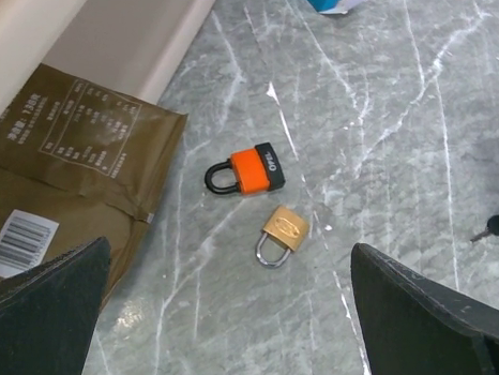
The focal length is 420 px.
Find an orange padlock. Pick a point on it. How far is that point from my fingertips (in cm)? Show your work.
Where the fingertips would meet: pixel (229, 250), depth ≈ 14.9 cm
Orange padlock: pixel (258, 170), depth ≈ 39.7 cm
Forward = object depth - fingertip depth = 39.7 - 14.9 = 24.8 cm
Right of the fingertips ≈ 1.8 cm
Down from the fingertips ≈ -4.6 cm
Distance = √(forward² + right² + down²) = √(24.8² + 1.8² + (-4.6)²) = 25.3 cm
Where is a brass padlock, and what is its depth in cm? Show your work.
Position in the image: (284, 227)
Edge pixels: (262, 265), (296, 215)
Span in the image = √((296 - 262)² + (265 - 215)²) = 60 px
Physical span ≈ 5.7 cm
Depth = focal length × physical span / span in the image = 420 × 5.7 / 60 = 39.9 cm
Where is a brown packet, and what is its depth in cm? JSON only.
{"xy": [19, 206], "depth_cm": 30.1}
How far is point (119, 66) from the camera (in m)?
0.401
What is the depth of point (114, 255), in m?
0.318
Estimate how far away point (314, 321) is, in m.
0.377
